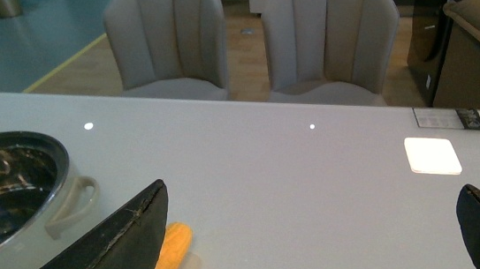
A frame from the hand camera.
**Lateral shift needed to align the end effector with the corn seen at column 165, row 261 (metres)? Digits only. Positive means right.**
-0.150

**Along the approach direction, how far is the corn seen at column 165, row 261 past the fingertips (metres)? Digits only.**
0.201

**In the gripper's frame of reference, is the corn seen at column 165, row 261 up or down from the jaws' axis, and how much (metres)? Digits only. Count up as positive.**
-0.294

